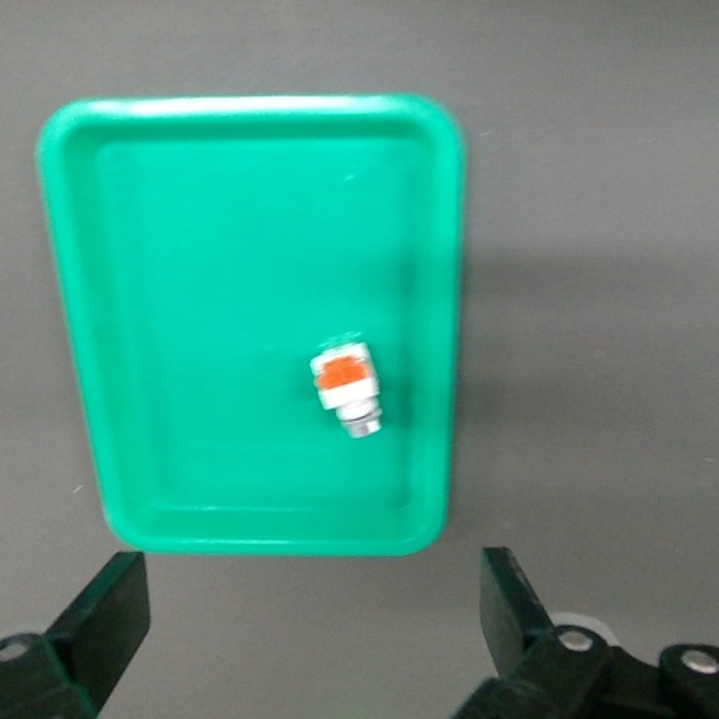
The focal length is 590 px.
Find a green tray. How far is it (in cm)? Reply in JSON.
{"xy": [238, 234], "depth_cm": 40.4}
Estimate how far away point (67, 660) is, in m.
0.112
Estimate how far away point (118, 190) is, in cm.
39.6
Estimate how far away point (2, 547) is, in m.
0.508
